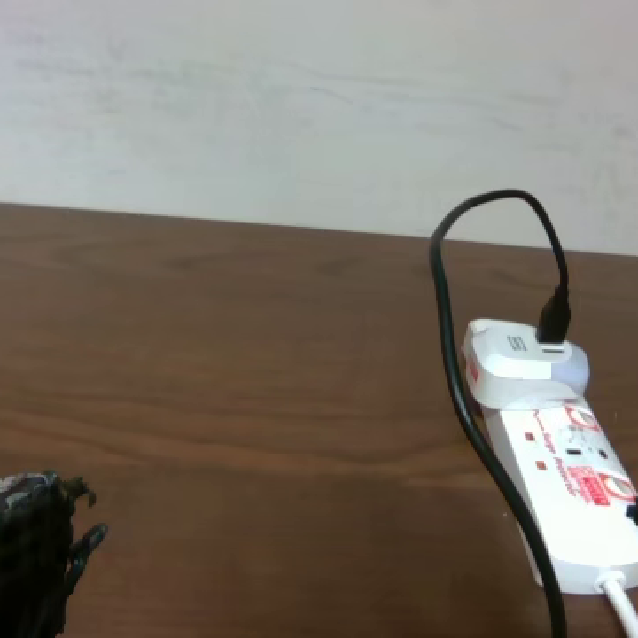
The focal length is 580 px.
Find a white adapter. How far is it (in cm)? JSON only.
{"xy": [527, 374], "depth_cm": 34.0}
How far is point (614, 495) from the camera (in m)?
0.302
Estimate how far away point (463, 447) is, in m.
0.349
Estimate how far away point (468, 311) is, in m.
0.501
